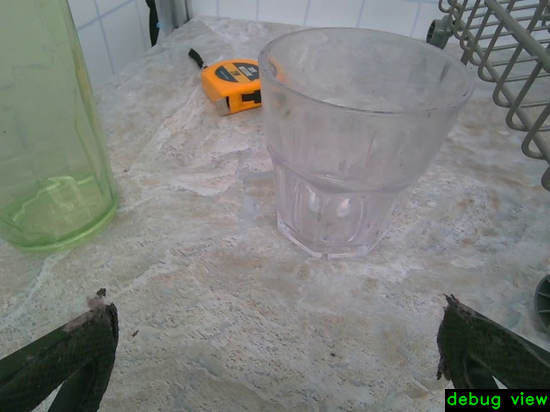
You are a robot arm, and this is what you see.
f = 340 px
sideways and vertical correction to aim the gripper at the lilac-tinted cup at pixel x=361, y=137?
Right 0.028 m, up 0.042 m

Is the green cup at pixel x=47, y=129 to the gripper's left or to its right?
Left

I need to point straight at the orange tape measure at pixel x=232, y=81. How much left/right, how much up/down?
Left 0.036 m, up 0.038 m

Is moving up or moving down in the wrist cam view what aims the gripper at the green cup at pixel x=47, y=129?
Up

